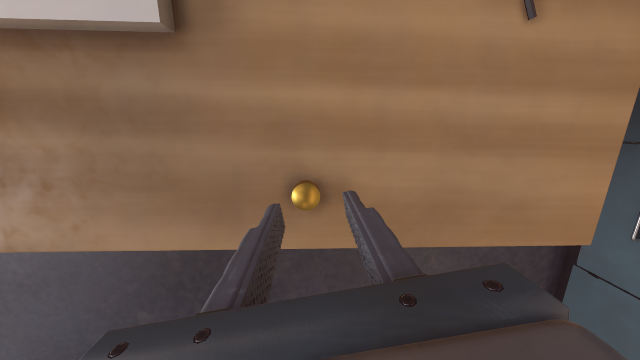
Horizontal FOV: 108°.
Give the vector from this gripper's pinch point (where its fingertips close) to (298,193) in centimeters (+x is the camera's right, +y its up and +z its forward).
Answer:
(-1.8, 1.2, 4.9)

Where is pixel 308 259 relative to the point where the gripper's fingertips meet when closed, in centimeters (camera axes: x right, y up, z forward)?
(-5.4, -38.6, 100.7)

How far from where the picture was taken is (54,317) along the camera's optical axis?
1233 millimetres

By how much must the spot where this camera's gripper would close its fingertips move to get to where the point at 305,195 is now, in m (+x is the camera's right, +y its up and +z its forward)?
(-0.010, 0.010, 0.048)

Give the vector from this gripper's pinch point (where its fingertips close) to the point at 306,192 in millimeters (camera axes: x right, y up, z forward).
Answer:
(-9, 13, 48)

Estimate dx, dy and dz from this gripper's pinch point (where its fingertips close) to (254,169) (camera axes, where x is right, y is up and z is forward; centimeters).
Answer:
(-6.9, 3.8, 6.0)

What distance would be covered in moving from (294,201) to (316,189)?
0.028m

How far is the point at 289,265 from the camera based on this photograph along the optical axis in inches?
47.94

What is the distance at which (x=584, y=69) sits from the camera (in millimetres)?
256

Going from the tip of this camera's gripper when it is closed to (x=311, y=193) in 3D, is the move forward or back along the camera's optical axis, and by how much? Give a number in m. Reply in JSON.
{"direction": "forward", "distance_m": 0.049}

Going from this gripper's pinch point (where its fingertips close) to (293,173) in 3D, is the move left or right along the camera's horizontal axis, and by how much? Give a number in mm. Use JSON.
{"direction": "left", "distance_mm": 25}

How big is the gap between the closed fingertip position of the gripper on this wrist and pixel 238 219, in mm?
120

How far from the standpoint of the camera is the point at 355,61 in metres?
0.245

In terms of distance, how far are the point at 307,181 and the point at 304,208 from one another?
31 mm

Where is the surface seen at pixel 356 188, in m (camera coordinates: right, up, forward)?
(0.043, -0.010, 0.277)

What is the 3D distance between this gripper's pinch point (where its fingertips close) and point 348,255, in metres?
1.086

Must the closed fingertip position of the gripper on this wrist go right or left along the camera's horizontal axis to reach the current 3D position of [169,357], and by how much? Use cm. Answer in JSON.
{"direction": "left", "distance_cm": 3.3}

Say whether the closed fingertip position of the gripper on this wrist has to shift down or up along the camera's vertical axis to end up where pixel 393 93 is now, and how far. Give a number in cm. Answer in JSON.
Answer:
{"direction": "up", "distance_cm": 12.0}

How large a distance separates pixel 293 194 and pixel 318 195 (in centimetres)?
2.8

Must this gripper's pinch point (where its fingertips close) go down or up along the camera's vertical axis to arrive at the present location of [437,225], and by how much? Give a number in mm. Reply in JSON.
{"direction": "down", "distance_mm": 30}
